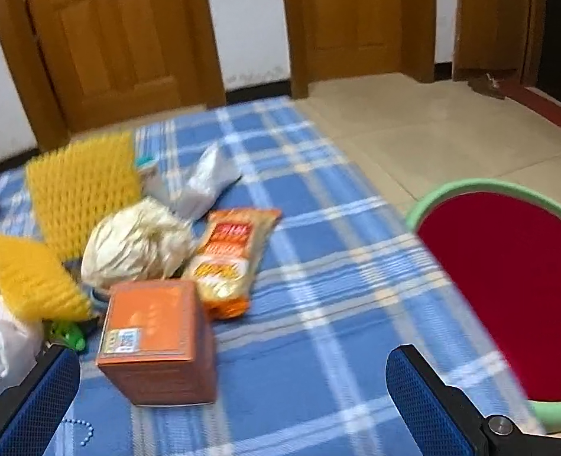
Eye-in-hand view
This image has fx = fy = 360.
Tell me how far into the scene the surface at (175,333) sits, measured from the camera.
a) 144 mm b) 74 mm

a

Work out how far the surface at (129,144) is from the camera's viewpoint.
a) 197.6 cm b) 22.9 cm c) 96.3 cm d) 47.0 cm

b

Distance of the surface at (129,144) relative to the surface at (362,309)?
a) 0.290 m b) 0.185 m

b

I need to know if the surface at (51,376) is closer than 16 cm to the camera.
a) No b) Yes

b

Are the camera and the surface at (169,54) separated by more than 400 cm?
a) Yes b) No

b

